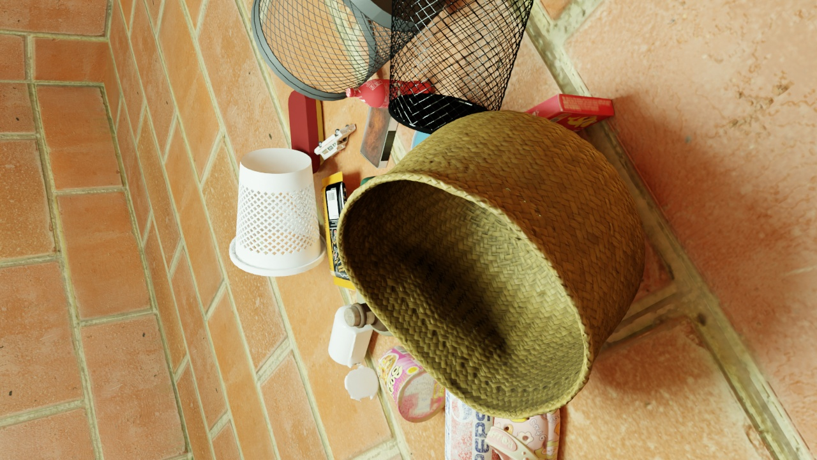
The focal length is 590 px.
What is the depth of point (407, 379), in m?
0.919
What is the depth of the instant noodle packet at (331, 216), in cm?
114.6
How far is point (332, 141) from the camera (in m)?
1.106
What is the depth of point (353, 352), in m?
1.069
